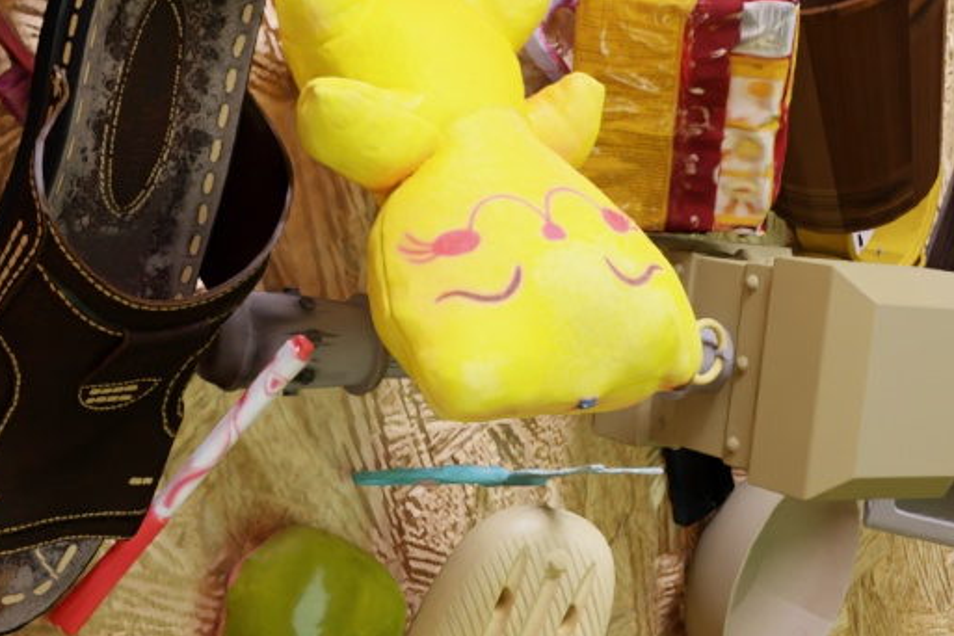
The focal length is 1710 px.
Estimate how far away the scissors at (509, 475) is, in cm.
76.7
